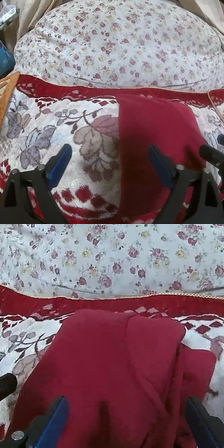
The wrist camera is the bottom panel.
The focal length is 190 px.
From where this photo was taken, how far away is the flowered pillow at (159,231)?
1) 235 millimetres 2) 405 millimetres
2) 405 millimetres
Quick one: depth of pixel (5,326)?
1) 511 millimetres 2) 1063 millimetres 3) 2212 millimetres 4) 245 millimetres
1) 511 millimetres
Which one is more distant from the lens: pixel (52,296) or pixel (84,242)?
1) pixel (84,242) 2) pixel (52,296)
2) pixel (52,296)
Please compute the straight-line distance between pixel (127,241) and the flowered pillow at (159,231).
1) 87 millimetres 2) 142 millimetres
1) 87 millimetres
